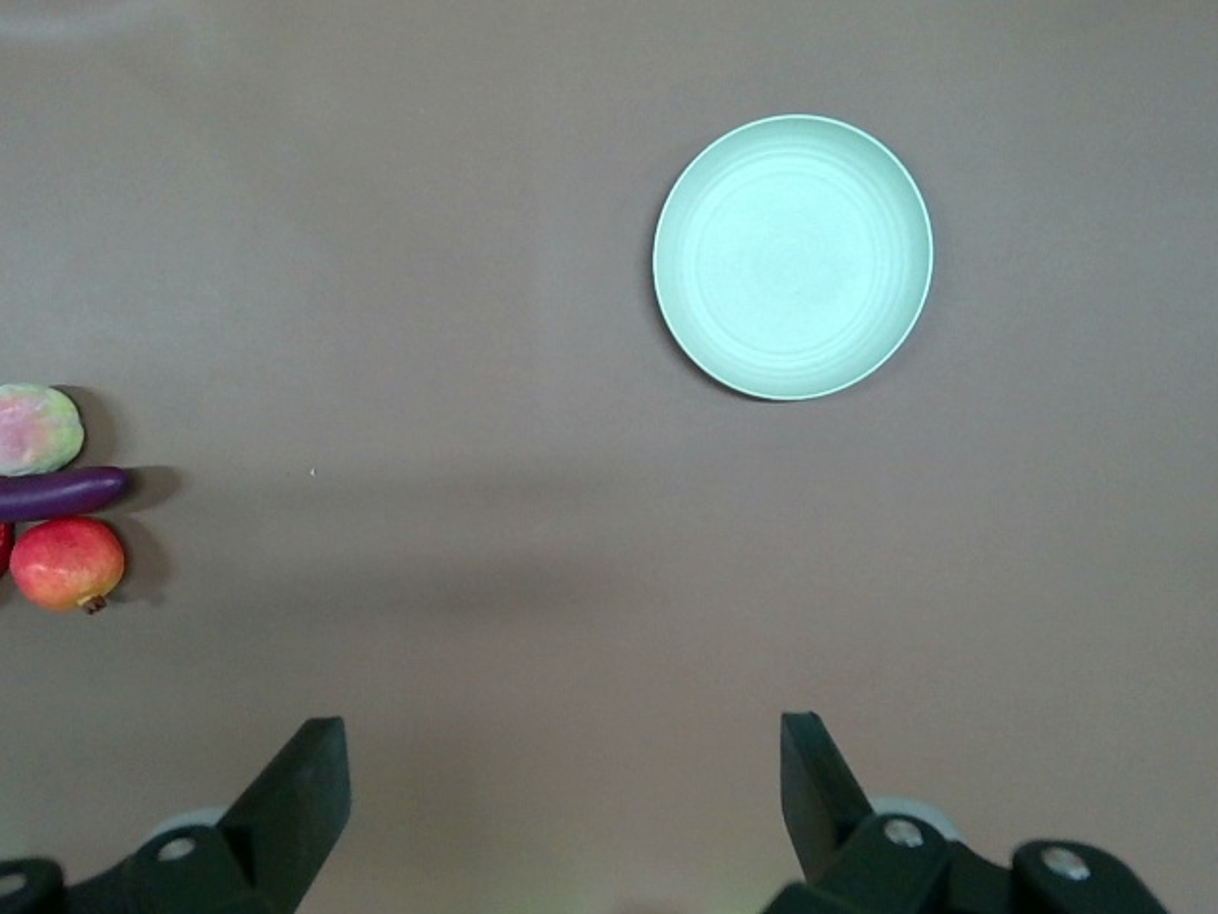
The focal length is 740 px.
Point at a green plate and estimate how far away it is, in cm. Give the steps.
Location: (792, 256)
Endpoints: (792, 117), (792, 398)
Size in pixels = 398 - 117 = 281 px
Actual size ≈ 22.6 cm
Distance = focal length · actual size / size in pixels = 740 · 22.6 / 281 = 59.5 cm
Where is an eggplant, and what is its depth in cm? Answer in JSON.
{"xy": [61, 494], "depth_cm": 61.2}
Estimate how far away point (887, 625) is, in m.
0.649
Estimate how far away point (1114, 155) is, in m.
0.589
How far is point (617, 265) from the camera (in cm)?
61.8
